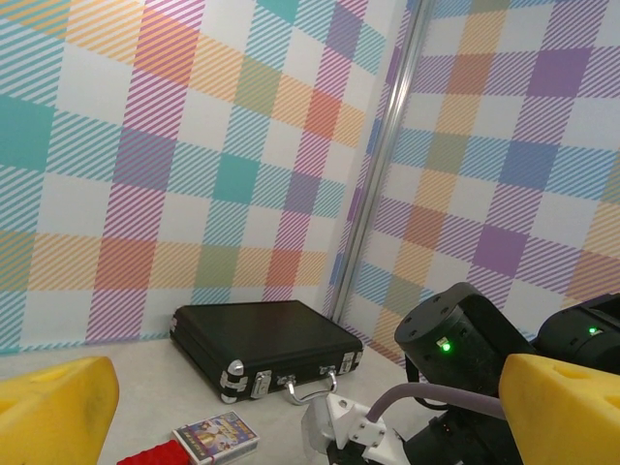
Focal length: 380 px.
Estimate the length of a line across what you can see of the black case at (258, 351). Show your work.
True span ≈ 30.9 cm
Opposite edges: (187, 355), (362, 346)
Apparent span = √((362 - 187)² + (355 - 346)²) = 175 px
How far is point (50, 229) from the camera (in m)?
0.544
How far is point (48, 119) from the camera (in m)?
0.509
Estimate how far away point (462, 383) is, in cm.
25.0
